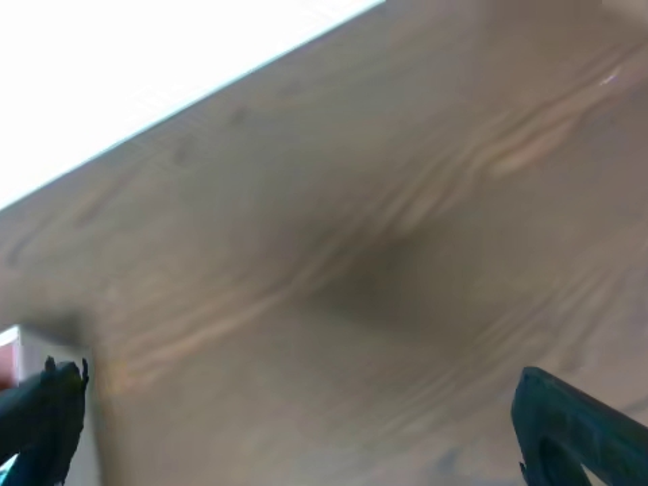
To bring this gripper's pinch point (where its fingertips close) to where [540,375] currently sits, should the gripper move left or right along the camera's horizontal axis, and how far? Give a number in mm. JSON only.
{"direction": "right", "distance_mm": 50}

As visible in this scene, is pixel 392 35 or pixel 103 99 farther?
pixel 392 35

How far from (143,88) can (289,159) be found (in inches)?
9.28

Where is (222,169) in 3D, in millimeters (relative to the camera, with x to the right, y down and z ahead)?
(-127, -91, 535)

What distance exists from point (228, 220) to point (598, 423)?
0.451m

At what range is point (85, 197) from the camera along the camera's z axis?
55.9 centimetres

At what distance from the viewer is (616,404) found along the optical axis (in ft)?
1.099

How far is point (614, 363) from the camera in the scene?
0.348 meters

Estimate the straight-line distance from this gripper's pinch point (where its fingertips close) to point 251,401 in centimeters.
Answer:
31.6

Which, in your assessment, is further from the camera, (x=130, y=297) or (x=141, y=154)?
(x=141, y=154)

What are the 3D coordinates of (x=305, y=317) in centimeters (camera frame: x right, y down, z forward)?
(-1.8, 7.1, 41.7)

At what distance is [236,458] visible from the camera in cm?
36.4

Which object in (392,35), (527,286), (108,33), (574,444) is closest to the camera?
(574,444)

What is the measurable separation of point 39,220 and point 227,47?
0.344 m

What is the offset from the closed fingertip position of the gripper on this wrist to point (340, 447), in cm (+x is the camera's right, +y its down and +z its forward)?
(1.9, 13.1, 26.0)

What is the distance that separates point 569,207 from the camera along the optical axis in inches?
16.57

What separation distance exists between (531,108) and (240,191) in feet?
1.095

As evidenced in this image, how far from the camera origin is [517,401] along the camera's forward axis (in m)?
0.099

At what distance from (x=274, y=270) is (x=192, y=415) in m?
0.157

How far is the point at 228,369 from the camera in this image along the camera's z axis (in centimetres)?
40.5

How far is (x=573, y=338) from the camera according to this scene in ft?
1.192

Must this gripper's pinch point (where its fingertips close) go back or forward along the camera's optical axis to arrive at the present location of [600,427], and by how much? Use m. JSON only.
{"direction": "back", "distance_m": 0.022}

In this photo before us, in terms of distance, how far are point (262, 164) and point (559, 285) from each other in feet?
1.104

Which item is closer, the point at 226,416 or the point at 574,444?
the point at 574,444

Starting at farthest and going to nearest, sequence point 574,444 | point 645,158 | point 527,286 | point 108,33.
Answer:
1. point 108,33
2. point 645,158
3. point 527,286
4. point 574,444

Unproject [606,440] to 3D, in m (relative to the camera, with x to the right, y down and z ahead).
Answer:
(0.044, 0.031, 0.071)

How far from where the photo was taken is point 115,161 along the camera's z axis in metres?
0.585
